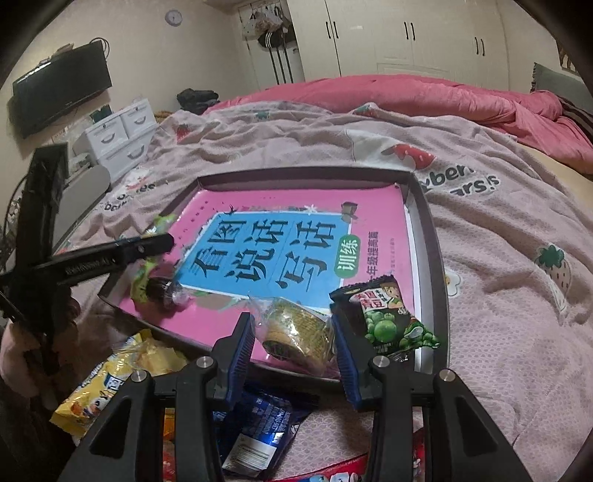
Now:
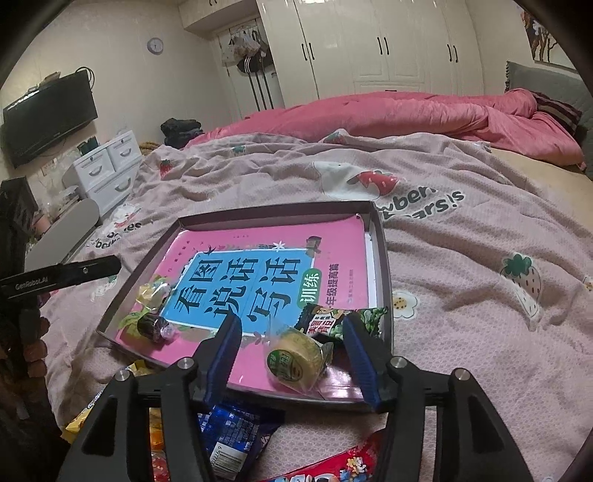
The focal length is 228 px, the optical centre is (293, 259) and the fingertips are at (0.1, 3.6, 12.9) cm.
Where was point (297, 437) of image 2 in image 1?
[334, 426]
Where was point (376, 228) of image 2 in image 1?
[417, 200]
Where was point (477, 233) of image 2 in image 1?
[514, 219]
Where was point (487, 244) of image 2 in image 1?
[525, 231]
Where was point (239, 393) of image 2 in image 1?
[267, 373]
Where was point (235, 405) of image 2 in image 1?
[263, 388]
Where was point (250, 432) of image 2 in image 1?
[280, 421]
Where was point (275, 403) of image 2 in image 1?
[307, 386]
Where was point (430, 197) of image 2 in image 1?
[468, 177]
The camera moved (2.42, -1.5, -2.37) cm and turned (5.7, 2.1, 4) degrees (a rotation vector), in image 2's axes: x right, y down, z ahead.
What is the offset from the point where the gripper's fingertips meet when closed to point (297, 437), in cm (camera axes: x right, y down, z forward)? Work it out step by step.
In image 1: (334, 426)
Lens distortion: too large to triangulate
Depth by eye ≈ 12.1 cm
Right of the camera ≈ 0.3 cm
Down from the camera ≈ 12.2 cm
From the fingertips = (right, down, depth) − fingertips = (0.3, 12.2, 12.1) − (0.1, 3.6, 12.9) = (0.2, 8.6, -0.8) cm
Would the fingertips close on that exact spot? no
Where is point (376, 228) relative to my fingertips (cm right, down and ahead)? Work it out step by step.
In image 1: (417, 200)
Lens distortion: too large to triangulate
Depth by eye ≈ 23.8 cm
Right of the camera ≈ 9.1 cm
Down from the camera ≈ -3.4 cm
From the fingertips = (right, down, depth) − fingertips = (9.1, -3.4, 23.8) − (0.1, 3.6, 12.9) = (9.0, -7.0, 10.9) cm
Would the fingertips close on that exact spot? no
